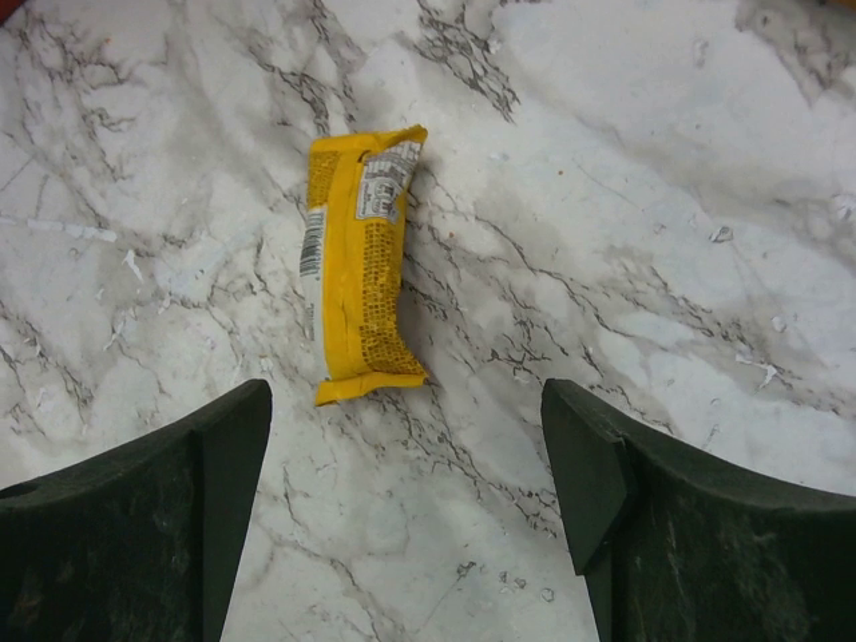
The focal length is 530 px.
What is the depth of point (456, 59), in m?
0.245
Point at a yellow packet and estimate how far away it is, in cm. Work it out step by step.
Location: (361, 173)
Edge pixels: (363, 134), (363, 393)
Size in the image = 393 - 134 = 259 px
True size ≈ 11.7 cm
Distance from the camera = focal length · true size / size in the image = 530 · 11.7 / 259 = 23.9 cm
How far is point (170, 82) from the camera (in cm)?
28.2
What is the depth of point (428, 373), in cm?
23.8
